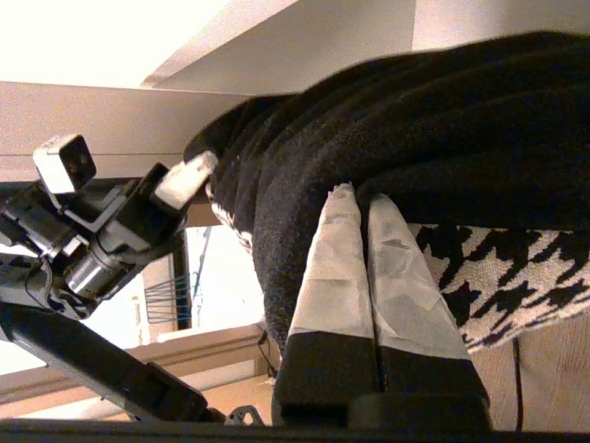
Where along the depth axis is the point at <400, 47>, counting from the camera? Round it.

65 cm.

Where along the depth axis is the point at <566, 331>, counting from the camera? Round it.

53 cm.

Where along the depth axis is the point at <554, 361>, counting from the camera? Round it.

55 cm.

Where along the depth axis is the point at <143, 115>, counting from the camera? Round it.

54 cm.

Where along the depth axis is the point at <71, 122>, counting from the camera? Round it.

51 cm.

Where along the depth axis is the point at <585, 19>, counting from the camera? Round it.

40 cm.

